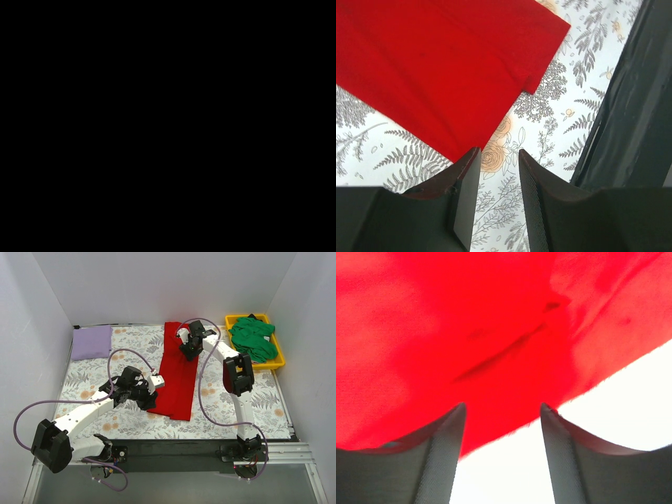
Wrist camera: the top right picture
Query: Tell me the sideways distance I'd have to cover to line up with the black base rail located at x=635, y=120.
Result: 18.6cm to the right to line up with the black base rail located at x=635, y=120.
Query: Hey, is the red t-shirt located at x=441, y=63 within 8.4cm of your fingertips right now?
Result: no
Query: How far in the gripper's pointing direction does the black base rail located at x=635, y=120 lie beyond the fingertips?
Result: Roughly 10.5cm ahead of the tips.
